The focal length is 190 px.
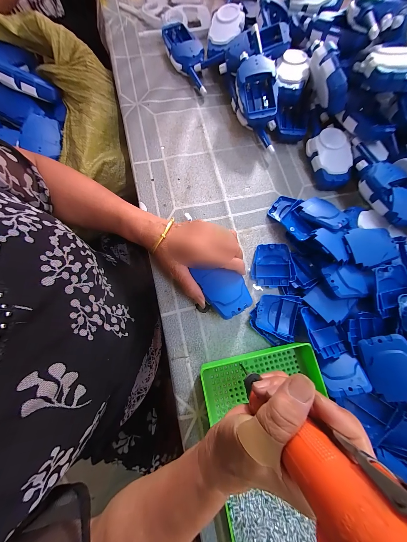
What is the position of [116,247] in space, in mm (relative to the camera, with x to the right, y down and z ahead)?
(-195, -52, 436)

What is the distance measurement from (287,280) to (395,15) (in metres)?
0.395

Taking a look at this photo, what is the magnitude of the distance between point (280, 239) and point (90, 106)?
16.63 inches

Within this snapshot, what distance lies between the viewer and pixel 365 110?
0.306 metres

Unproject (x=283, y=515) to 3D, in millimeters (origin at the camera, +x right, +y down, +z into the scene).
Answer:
(86, 262, 207)

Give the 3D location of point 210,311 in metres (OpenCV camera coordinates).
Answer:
(0.010, 0.059, 0.282)

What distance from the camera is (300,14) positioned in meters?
0.346

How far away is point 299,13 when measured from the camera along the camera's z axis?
13.61 inches

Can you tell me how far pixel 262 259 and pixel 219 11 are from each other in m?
0.453

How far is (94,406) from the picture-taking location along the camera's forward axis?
0.610ft

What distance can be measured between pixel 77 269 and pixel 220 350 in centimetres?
20.7

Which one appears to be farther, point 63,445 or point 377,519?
point 63,445

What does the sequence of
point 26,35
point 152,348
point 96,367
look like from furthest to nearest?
point 26,35 → point 152,348 → point 96,367

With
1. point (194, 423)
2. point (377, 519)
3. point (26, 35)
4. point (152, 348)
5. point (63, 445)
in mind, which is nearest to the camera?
point (377, 519)

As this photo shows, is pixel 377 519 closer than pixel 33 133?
Yes

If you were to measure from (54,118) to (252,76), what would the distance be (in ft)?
1.229

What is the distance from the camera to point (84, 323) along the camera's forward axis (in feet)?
0.663

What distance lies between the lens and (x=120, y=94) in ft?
1.207

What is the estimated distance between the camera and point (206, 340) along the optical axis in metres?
0.276

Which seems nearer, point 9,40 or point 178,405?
point 178,405

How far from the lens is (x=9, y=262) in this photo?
16.0cm

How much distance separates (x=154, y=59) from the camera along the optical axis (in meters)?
0.396

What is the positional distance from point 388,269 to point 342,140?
0.221 m
